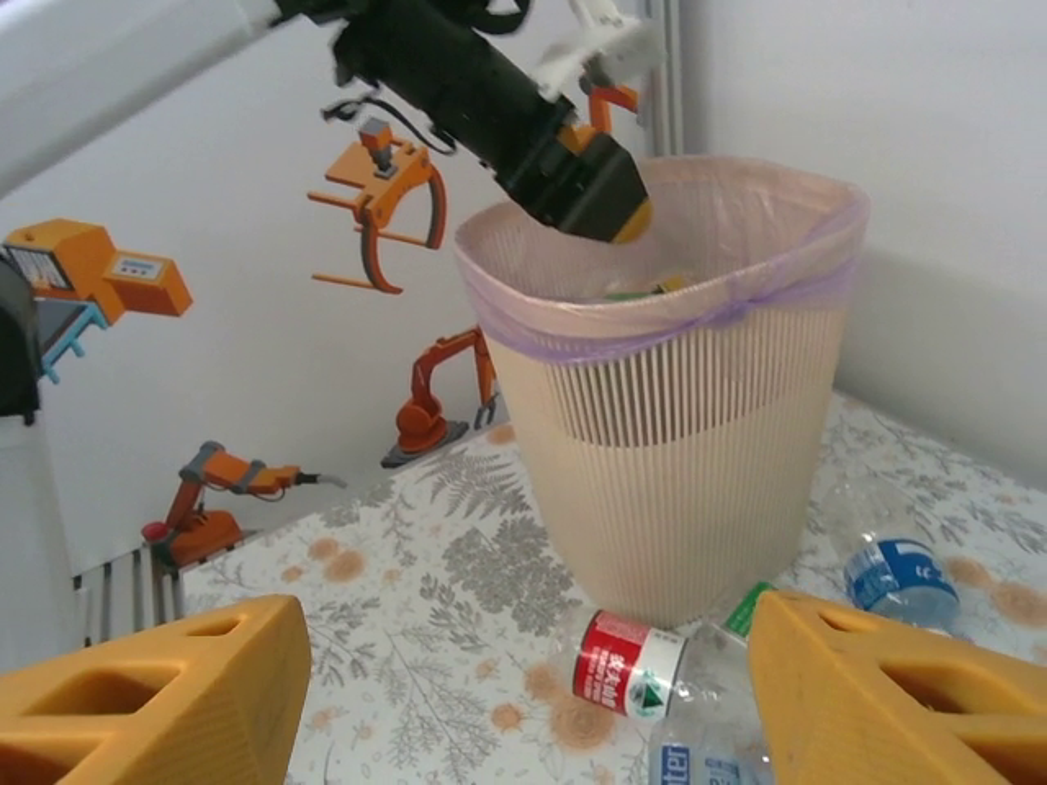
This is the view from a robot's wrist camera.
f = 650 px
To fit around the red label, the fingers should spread 64 millimeters.
